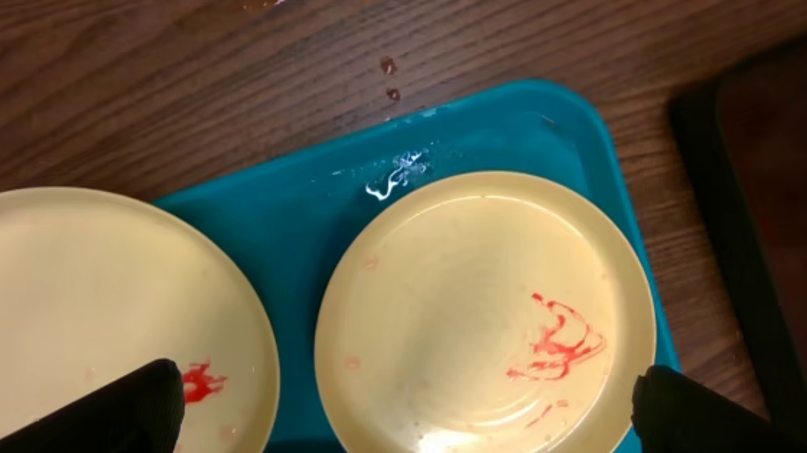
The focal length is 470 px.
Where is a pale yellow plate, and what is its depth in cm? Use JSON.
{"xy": [487, 332], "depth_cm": 26.7}
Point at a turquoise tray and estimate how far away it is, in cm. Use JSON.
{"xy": [285, 212], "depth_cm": 25.3}
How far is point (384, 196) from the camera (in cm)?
25.9
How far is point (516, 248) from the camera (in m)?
0.27
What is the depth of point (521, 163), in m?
0.27
